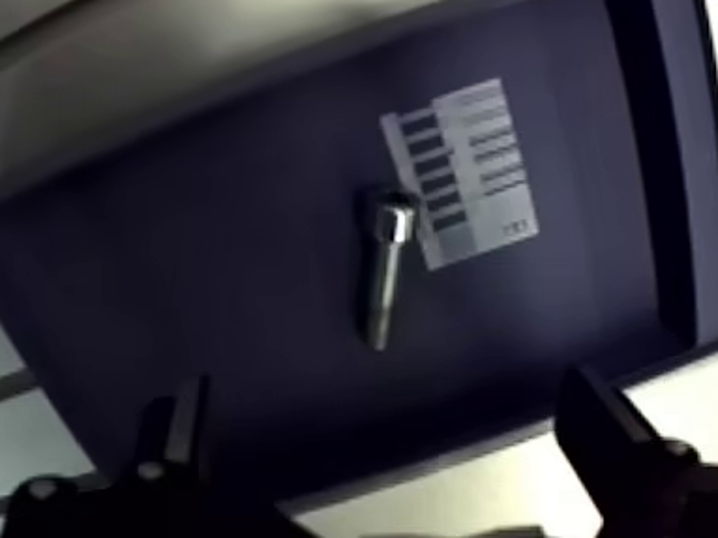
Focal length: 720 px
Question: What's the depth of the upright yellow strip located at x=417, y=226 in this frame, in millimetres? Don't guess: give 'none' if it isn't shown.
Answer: none

